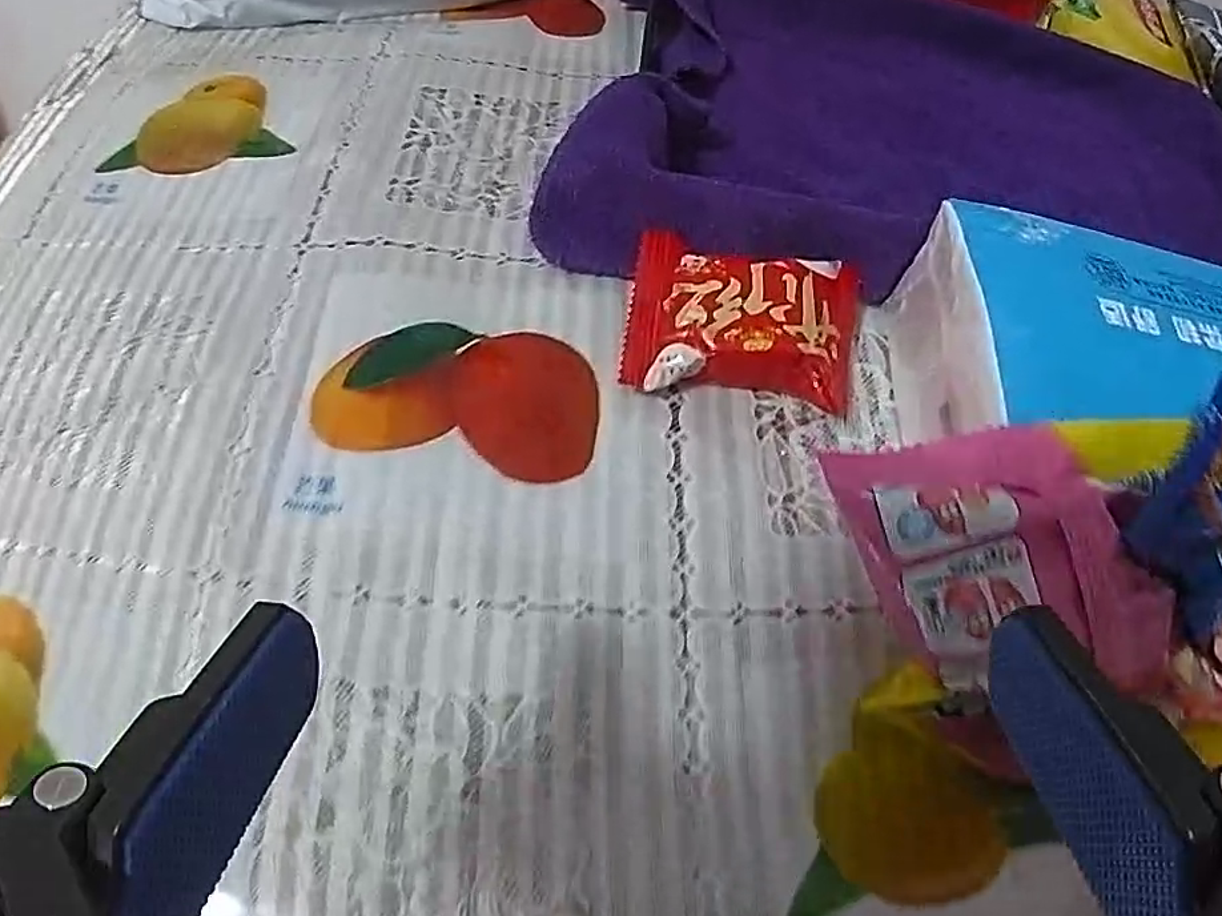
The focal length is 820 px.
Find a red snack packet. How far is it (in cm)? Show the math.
Position in the image: (739, 322)
Endpoints: (630, 306), (851, 341)
Size in pixels = sqrt((851 - 630)^2 + (341 - 306)^2) = 224 px
Actual size ≈ 6.7 cm
Depth = focal length * actual size / size in pixels = 820 * 6.7 / 224 = 24.5 cm
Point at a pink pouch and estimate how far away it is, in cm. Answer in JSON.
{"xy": [969, 526], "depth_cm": 15.5}
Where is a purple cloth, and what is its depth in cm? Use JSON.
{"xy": [799, 112], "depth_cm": 34.1}
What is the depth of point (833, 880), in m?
0.156
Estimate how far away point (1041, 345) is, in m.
0.191
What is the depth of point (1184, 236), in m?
0.332
